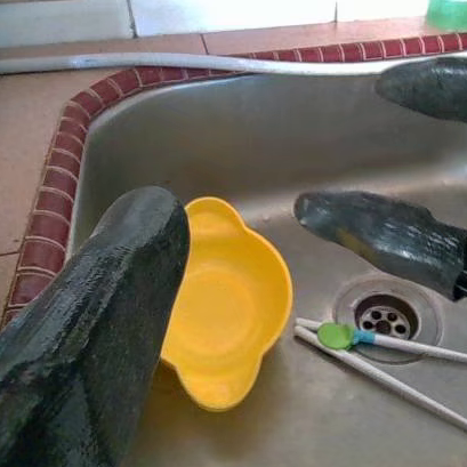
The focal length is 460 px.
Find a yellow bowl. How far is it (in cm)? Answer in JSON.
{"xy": [226, 313], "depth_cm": 33.6}
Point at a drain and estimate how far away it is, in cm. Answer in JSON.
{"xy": [388, 316], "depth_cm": 38.6}
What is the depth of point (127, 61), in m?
0.358
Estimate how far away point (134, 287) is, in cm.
7.0
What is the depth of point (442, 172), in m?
0.493
